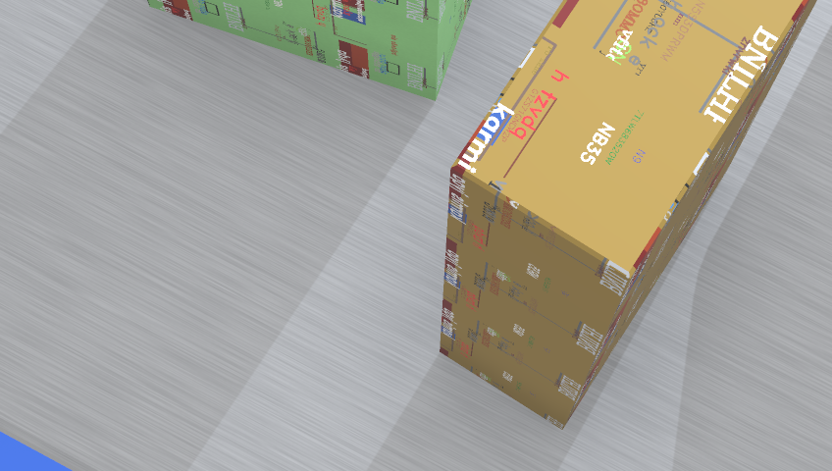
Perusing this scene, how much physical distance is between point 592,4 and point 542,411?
174 millimetres

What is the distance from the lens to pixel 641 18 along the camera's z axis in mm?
377

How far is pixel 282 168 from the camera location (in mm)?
552

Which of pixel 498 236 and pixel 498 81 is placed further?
pixel 498 81

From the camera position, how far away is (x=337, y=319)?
0.54m

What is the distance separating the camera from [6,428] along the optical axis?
535mm

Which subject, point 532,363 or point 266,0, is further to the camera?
point 266,0

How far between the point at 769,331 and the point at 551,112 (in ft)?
0.62

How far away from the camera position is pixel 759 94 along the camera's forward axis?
43.7 cm

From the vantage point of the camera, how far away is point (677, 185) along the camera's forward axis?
36.8 centimetres

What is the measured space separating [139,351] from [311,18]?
0.10 meters

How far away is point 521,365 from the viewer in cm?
49.0

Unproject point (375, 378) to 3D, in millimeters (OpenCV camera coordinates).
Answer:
(-11, 38, 537)

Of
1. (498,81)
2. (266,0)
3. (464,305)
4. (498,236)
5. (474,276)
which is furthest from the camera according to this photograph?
(498,81)

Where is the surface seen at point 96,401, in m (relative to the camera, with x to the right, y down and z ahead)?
(-0.086, 0.045, 0.535)

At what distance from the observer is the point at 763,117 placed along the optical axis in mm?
555

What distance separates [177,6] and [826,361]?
0.20 m

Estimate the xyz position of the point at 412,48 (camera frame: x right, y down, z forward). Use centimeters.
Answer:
(-0.1, -4.9, 52.1)

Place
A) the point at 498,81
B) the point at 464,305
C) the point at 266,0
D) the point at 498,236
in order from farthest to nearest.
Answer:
the point at 498,81 > the point at 266,0 > the point at 464,305 > the point at 498,236

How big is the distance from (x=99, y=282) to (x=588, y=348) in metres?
0.17

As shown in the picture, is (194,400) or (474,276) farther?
(194,400)

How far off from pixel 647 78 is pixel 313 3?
0.16 meters

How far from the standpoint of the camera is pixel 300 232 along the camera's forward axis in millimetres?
547
